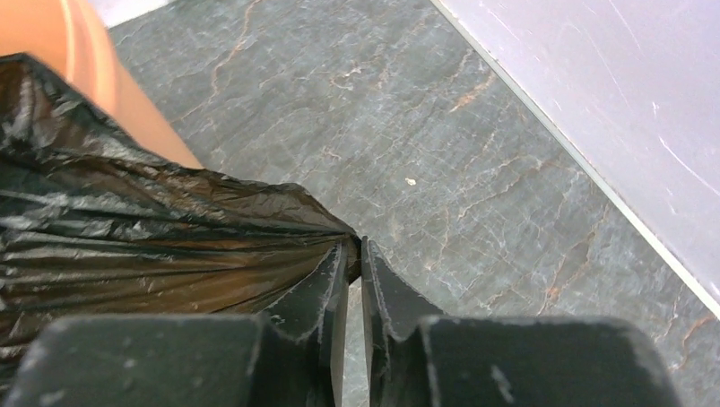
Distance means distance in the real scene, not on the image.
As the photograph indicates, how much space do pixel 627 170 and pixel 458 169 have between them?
15.5 cm

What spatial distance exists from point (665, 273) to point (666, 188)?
0.075m

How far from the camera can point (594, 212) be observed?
1.162 feet

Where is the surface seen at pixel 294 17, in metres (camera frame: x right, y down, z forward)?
(-0.080, -0.227, 0.472)

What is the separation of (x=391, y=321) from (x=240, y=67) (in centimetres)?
43.6

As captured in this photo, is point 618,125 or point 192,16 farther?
point 192,16

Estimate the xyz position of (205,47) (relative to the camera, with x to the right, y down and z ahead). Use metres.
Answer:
(-0.184, -0.186, 0.460)

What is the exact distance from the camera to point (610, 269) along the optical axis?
0.333 m

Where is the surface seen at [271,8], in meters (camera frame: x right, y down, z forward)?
(-0.110, -0.242, 0.479)

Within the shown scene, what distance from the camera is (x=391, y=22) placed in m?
0.459

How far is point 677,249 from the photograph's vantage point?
337 millimetres

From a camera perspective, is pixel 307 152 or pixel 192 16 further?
pixel 192 16

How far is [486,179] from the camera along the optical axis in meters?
0.373

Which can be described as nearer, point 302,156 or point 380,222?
point 380,222

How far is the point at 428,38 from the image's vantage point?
0.446 m

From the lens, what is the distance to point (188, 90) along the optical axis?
0.436 meters

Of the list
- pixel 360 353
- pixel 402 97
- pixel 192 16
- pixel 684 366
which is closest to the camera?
pixel 684 366

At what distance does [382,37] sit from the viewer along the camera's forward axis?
0.451 meters

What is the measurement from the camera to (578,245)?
1.125ft

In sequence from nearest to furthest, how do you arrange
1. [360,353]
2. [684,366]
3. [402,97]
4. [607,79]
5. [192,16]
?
1. [684,366]
2. [360,353]
3. [607,79]
4. [402,97]
5. [192,16]

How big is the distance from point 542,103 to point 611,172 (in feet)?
0.320

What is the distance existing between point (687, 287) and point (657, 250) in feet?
0.116

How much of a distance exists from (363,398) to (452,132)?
0.261 metres
